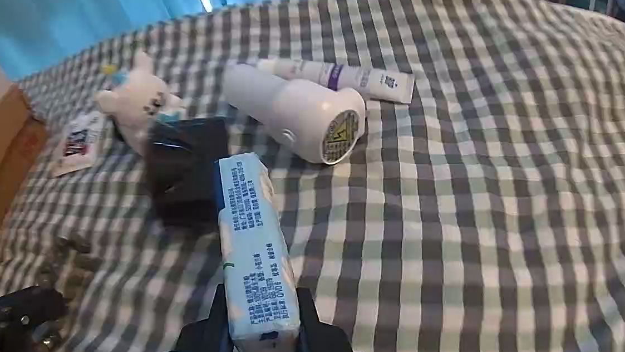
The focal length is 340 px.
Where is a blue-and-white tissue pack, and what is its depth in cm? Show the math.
Position in the image: (255, 256)
Edge pixels: (223, 267), (289, 259)
Size in pixels = √((289 − 223)² + (267 − 259)²) = 66 px
Physical size ≈ 2.1 cm
Depth = focal length × physical size ÷ size in pixels = 340 × 2.1 ÷ 66 = 10.8 cm
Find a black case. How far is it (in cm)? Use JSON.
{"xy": [183, 162], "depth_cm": 17.9}
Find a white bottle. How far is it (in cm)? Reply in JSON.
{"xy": [296, 111], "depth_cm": 17.5}
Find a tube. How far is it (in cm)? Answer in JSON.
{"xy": [352, 78], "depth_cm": 21.3}
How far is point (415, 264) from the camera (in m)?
0.139
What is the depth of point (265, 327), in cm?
9.1
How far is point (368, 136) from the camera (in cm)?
19.3
